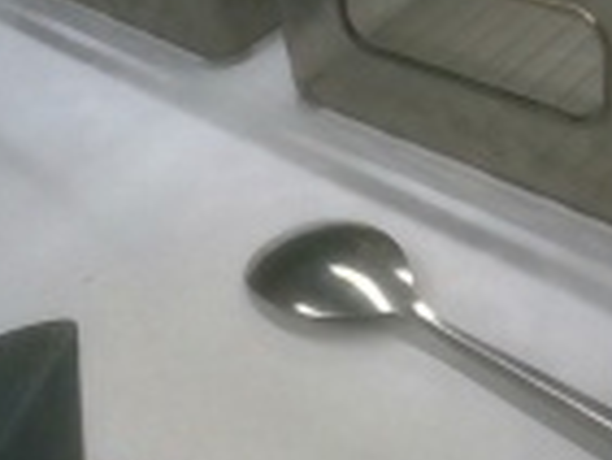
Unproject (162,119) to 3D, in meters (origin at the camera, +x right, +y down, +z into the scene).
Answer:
(-0.050, -0.037, 0.328)

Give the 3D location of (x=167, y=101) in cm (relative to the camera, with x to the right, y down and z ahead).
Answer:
(-4.9, -4.4, 33.5)

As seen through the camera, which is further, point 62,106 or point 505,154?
point 62,106

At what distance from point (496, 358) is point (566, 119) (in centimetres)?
6.2

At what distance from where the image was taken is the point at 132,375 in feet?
0.795

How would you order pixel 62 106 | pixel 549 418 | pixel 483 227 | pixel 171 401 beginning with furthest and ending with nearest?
pixel 62 106
pixel 483 227
pixel 171 401
pixel 549 418

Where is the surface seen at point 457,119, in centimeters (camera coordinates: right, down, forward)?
(4.2, -3.0, 26.9)

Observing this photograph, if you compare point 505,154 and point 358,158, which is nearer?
point 505,154

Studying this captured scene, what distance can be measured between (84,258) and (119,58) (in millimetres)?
109

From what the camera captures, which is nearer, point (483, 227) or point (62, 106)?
point (483, 227)

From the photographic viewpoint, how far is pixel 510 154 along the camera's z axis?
0.263 metres

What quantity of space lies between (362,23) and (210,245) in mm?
76

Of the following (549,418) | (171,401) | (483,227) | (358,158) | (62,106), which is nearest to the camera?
(549,418)

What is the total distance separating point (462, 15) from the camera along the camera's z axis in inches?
13.29

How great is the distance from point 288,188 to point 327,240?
1.16 inches

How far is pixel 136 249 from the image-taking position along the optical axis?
279mm

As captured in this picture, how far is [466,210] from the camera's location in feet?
0.883

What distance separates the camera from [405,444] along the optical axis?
214 millimetres

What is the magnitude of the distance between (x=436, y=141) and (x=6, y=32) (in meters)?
0.203

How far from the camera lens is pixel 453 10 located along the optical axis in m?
0.342

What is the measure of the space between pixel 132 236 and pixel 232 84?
78 mm

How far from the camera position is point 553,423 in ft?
0.696

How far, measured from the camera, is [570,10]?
0.220 metres
